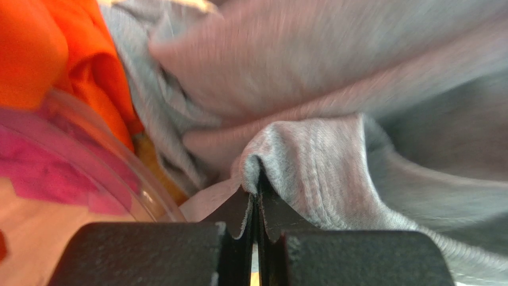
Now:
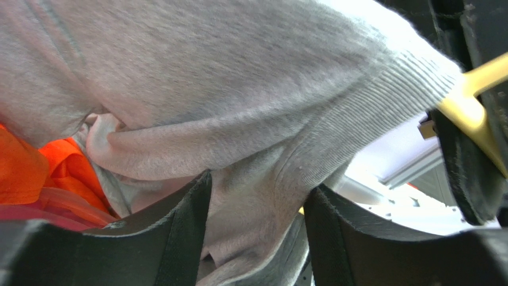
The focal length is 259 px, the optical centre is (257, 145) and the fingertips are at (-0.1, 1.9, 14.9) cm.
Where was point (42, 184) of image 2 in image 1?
[52, 81]
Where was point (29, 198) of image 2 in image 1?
[24, 98]
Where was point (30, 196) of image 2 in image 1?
[26, 95]
